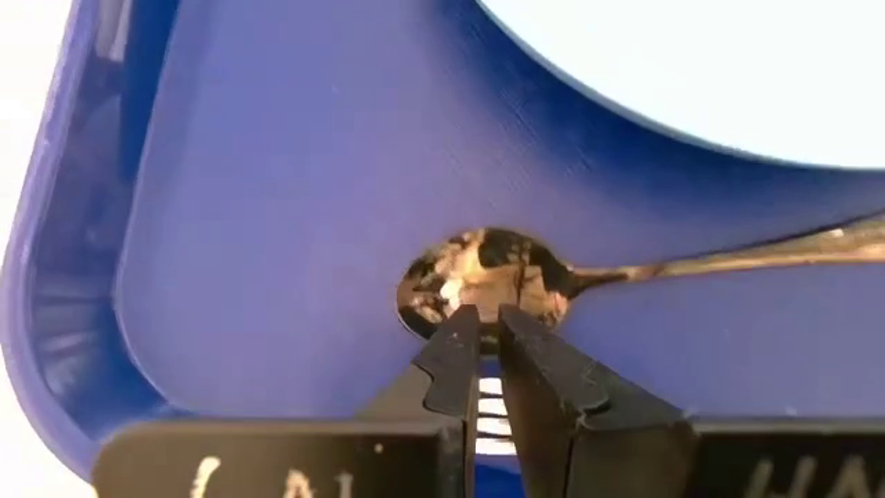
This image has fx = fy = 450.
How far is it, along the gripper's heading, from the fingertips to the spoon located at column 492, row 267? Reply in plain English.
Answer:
To be level with the spoon located at column 492, row 267, the gripper must still advance 0.034 meters.
